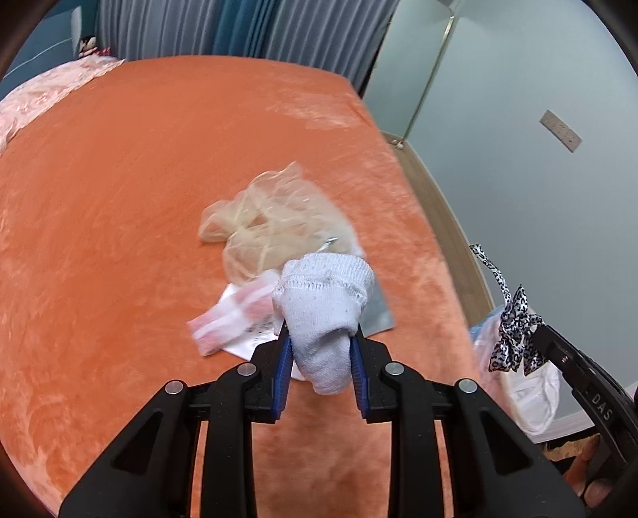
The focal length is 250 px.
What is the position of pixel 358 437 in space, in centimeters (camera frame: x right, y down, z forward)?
(3.8, 17.6, 19.3)

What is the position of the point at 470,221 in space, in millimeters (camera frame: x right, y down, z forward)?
(863, -213, 1205)

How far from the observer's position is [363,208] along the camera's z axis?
395 mm

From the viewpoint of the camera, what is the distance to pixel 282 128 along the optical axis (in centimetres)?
49.4

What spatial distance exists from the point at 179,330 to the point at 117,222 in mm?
187

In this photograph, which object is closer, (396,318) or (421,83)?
(396,318)

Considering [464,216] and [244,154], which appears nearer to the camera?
[244,154]

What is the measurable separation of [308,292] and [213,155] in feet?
1.248

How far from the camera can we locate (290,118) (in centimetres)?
53.5

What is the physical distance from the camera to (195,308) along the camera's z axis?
8.98 inches

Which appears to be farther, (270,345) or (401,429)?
(270,345)

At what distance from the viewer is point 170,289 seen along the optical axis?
0.753 ft

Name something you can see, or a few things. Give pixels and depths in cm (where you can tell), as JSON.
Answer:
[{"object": "pink-and-white wrapper", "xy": [231, 319], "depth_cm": 21.1}, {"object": "orange blanket", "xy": [120, 199], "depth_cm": 27.0}, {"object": "beige mesh bag", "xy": [271, 215]}, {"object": "pink quilt", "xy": [44, 95]}, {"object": "ribbon", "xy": [514, 319], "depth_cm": 14.2}, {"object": "rolled white sock", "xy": [325, 303], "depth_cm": 10.5}]

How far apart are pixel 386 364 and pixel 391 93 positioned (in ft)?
6.928

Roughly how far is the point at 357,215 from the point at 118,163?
0.444m

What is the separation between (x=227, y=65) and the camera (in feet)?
2.579

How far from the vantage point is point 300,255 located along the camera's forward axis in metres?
0.259

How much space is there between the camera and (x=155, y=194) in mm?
296
